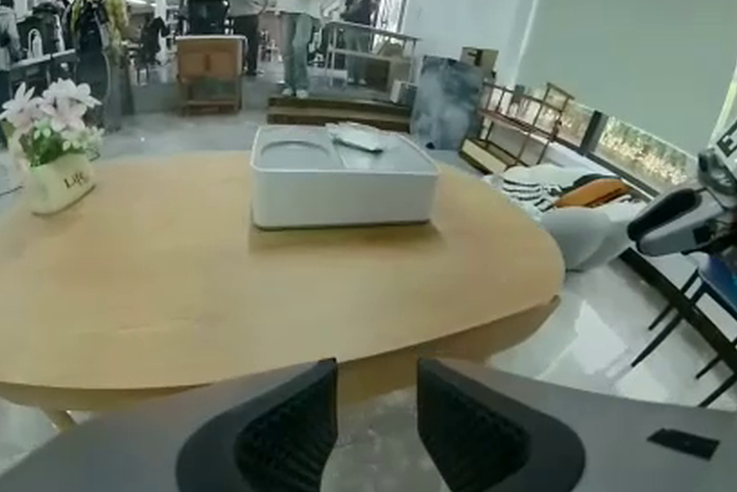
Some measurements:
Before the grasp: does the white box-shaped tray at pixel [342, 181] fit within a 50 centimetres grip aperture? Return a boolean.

true

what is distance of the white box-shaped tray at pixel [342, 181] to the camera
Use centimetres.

33.4 centimetres

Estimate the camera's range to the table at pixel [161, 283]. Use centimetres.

24.0 centimetres

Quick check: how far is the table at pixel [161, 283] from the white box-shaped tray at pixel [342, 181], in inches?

9.3 inches

